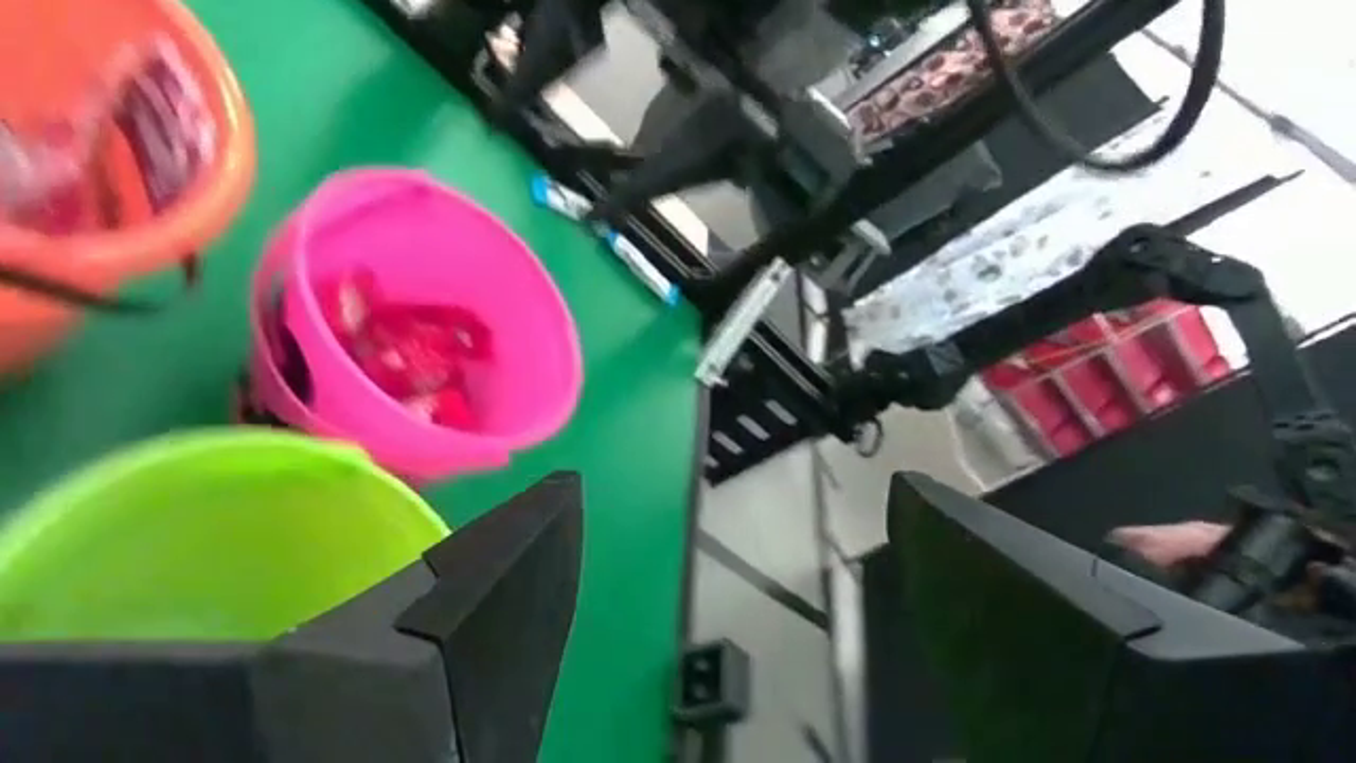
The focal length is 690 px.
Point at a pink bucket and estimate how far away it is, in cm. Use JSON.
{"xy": [384, 221], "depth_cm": 34.5}
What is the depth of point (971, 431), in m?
4.485
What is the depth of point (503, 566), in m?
0.072
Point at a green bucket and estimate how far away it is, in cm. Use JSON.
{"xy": [223, 530], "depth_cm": 24.8}
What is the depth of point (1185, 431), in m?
1.912
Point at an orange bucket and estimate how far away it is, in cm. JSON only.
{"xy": [68, 39], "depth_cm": 25.8}
